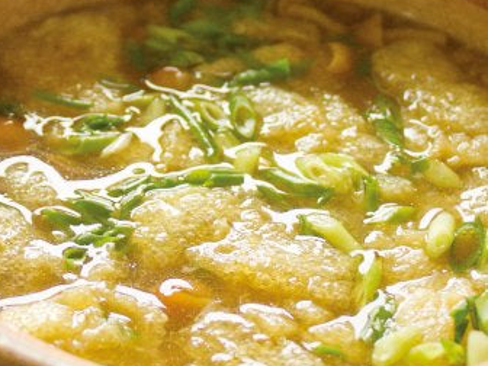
Question: Depth of the scallion garnish at 195,127 from the viewer?
(A) 33.0 cm
(B) 47.6 cm
Answer: B

Question: Depth of the chopped green onion at 297,185 from the viewer?
(A) 206.0 cm
(B) 45.6 cm
(C) 21.5 cm
(D) 97.0 cm
Answer: B

Question: Depth of the spot at 272,250 from the viewer?
(A) 83.9 cm
(B) 44.0 cm
(C) 23.0 cm
Answer: B

